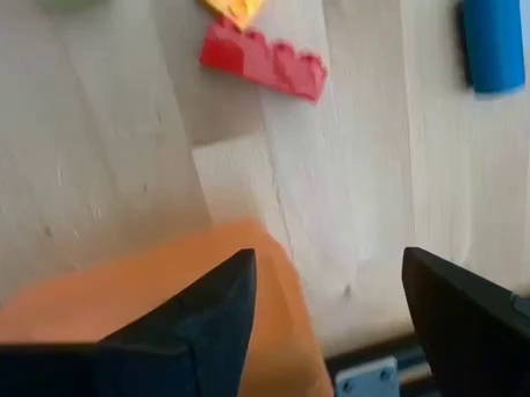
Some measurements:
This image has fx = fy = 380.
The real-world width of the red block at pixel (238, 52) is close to two centimetres.
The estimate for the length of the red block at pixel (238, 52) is six centimetres.
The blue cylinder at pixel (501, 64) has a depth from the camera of twenty-two centimetres.
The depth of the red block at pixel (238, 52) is nineteen centimetres.
